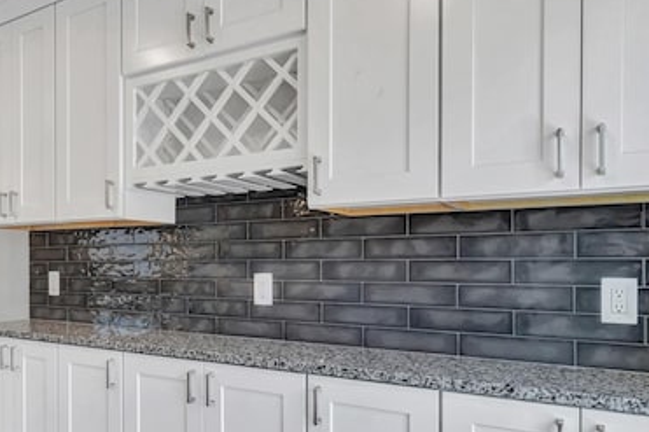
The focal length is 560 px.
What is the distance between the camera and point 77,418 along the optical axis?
2.08 m

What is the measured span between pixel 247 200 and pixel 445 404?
3.78 feet

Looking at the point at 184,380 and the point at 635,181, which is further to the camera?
the point at 184,380

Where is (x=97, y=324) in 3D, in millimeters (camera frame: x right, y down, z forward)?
(-1110, 528, 2555)

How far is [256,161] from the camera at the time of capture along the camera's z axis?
189cm

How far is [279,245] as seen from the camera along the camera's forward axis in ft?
7.18

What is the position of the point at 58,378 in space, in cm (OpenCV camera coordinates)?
(-111, 68, 214)

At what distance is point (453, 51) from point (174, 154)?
1.06 metres

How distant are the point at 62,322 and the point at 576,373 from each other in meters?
2.26

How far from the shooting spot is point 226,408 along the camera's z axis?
177 cm

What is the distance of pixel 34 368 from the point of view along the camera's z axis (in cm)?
222

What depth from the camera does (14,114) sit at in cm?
245

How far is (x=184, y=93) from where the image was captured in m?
2.09

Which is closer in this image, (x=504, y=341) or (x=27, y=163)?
(x=504, y=341)

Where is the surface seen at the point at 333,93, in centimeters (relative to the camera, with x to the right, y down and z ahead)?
(2, -37, 176)

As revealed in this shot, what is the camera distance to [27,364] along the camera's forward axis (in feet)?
7.35

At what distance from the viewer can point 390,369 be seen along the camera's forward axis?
5.22ft

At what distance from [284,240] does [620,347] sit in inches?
44.8

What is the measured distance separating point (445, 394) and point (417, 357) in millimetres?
317

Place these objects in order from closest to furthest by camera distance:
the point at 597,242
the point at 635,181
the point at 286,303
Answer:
the point at 635,181, the point at 597,242, the point at 286,303

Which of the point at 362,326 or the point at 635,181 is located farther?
the point at 362,326

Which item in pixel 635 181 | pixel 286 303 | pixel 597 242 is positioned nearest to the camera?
pixel 635 181

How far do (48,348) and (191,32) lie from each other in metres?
1.40
